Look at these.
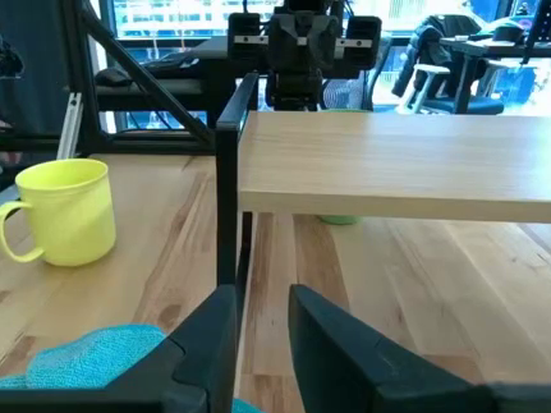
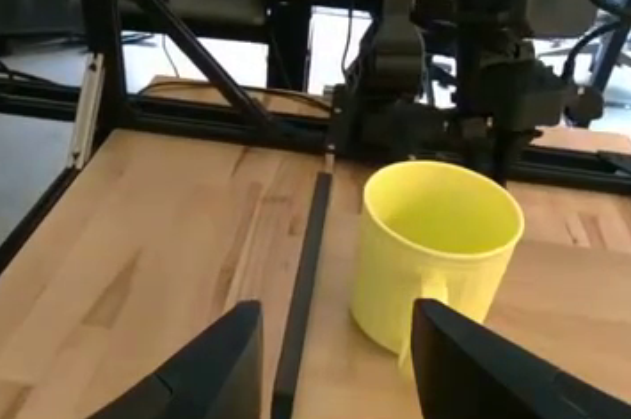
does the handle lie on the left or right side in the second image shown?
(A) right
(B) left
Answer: A
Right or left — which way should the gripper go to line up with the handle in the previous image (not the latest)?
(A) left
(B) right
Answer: A
